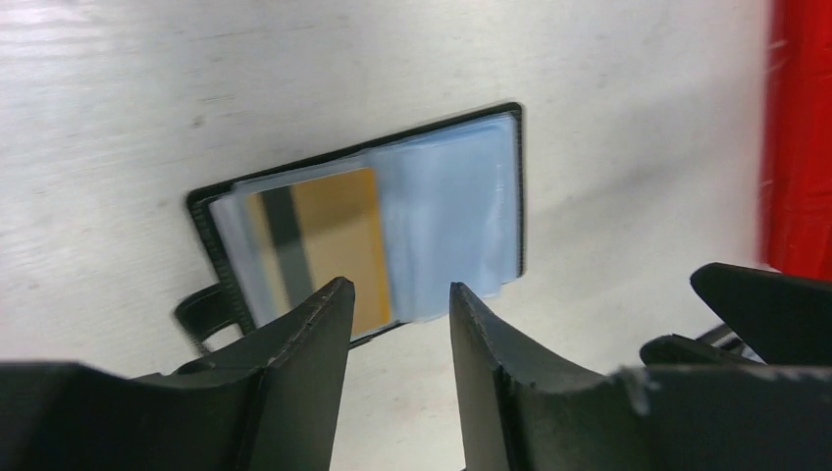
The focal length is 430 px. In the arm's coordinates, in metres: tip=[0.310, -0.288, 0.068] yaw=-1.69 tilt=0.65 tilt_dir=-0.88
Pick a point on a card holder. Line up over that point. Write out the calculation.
Card holder: at (435, 195)
Going straight down, the gripper lands at: (351, 235)
Gap right in the image ≈ 0.043 m
Gap up in the image ≈ 0.012 m
Image right, in the arm's axes = (cos(yaw), sin(yaw)) = (cos(-1.69), sin(-1.69)) = (-0.119, -0.993)
Image up, in the arm's axes = (-sin(yaw), cos(yaw)) = (0.993, -0.119)
Move = gap right · image right + gap up · image up = 0.043 · (-0.119, -0.993) + 0.012 · (0.993, -0.119) = (0.007, -0.044) m
New position = tip + move = (0.310, -0.288) + (0.007, -0.044) = (0.317, -0.332) m
Distance to move = √(0.007² + (-0.044)²) = 0.045 m
Lined up already (within 0.02 m)? 0.045 ≥ 0.02, so no
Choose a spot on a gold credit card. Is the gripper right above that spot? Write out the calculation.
Gold credit card: at (313, 216)
Going straight down, the gripper lands at: (351, 235)
Gap right in the image ≈ -0.017 m
Gap up in the image ≈ 0.012 m
Image right, in the arm's axes = (cos(yaw), sin(yaw)) = (cos(-1.69), sin(-1.69)) = (-0.119, -0.993)
Image up, in the arm's axes = (-sin(yaw), cos(yaw)) = (0.993, -0.119)
Move = gap right · image right + gap up · image up = -0.017 · (-0.119, -0.993) + 0.012 · (0.993, -0.119) = (0.014, 0.015) m
New position = tip + move = (0.310, -0.288) + (0.014, 0.015) = (0.324, -0.273) m
Distance to move = √(0.014² + 0.015²) = 0.021 m
Lined up (within 0.02 m)? 0.021 ≥ 0.02, so no
